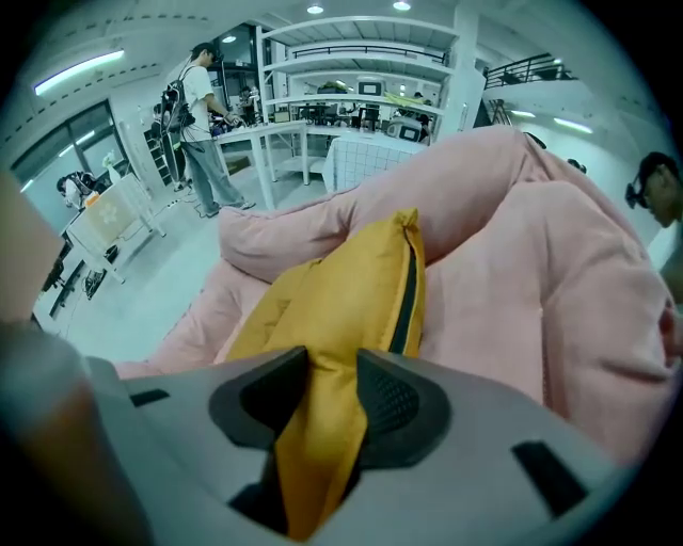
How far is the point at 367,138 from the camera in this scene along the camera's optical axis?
1008 mm

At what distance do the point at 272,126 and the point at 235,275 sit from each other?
1241mm

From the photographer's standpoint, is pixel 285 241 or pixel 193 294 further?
pixel 193 294

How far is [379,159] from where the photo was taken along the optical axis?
2.863ft

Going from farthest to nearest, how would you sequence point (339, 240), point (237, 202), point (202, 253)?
point (237, 202) → point (202, 253) → point (339, 240)

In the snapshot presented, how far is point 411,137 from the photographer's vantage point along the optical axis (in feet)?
4.26

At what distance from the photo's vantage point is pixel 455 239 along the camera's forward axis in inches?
6.55

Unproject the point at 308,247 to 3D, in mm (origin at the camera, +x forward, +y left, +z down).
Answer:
(324, 52, -48)

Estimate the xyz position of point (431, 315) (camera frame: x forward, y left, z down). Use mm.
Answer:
(140, -95, 42)

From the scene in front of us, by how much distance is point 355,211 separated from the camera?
0.848 ft

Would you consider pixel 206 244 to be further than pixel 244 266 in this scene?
Yes

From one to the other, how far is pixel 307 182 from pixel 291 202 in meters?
0.43

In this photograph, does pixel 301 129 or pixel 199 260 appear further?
pixel 301 129

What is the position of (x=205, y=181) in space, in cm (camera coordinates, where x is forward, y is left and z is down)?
(113.3, 118.4, -82.8)

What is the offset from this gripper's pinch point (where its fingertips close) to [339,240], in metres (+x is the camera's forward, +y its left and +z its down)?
(0.196, -0.018, -0.112)

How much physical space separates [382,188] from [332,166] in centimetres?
99.2

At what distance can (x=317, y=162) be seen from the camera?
1871mm

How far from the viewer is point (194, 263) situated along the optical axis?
1020mm

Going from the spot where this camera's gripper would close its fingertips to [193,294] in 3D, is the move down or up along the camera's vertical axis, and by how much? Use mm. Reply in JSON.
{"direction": "down", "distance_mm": 103}

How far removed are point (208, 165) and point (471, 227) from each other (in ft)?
5.51

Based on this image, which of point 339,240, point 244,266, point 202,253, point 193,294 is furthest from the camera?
point 202,253

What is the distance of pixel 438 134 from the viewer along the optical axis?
4.252 feet

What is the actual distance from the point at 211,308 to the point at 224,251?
0.17 meters

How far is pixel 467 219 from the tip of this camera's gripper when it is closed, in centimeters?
19.9

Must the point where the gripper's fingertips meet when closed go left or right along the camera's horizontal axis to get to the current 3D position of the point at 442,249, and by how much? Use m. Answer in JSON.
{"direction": "right", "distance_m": 0.146}

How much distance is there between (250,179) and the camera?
1.96 meters

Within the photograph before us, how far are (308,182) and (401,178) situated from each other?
187.5 centimetres
